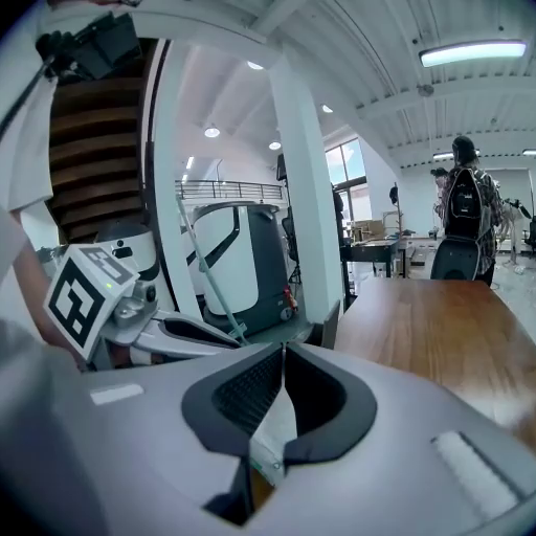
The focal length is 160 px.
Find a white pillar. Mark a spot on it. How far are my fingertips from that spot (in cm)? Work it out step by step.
Where the fingertips would meet: at (274, 340), depth ≈ 10.7 cm
White pillar: at (310, 199), depth ≈ 97.9 cm
Ahead = object depth - fingertip depth = 97.9 - 10.7 = 87.2 cm
Right of the fingertips ≈ 17.6 cm
Down from the fingertips ≈ -48.8 cm
Distance = √(ahead² + right² + down²) = √(87.2² + 17.6² + (-48.8)²) = 101.5 cm
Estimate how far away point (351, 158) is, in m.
5.42
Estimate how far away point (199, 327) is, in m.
0.16
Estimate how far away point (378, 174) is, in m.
4.63
